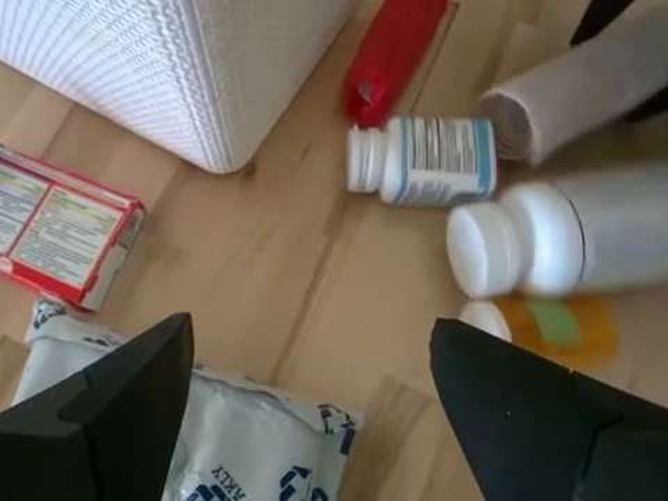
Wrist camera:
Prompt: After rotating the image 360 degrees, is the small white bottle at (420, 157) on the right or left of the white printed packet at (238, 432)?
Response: Right.

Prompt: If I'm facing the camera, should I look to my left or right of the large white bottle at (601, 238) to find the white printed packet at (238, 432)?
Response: Right.

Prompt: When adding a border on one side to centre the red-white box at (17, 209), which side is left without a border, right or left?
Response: Right.

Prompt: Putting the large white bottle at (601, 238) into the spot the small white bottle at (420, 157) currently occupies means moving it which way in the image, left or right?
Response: Left.

